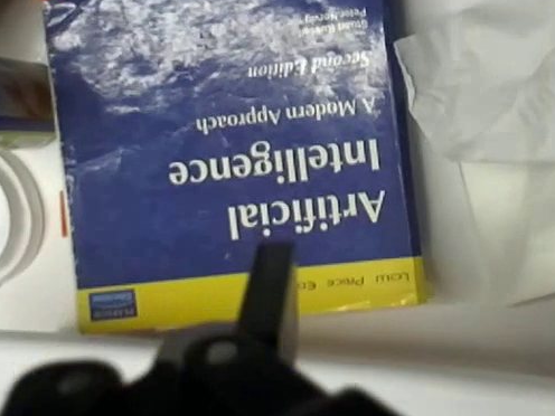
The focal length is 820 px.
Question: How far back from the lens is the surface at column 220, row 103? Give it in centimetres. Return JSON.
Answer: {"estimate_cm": 41.2}

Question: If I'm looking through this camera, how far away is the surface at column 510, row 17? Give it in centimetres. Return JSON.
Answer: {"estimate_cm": 41.6}

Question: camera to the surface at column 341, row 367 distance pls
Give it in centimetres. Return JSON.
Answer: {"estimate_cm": 34.8}

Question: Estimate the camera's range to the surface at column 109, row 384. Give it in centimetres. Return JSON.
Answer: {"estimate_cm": 11.1}

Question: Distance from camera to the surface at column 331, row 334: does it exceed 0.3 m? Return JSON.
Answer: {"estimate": true}

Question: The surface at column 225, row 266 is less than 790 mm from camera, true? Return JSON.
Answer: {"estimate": true}

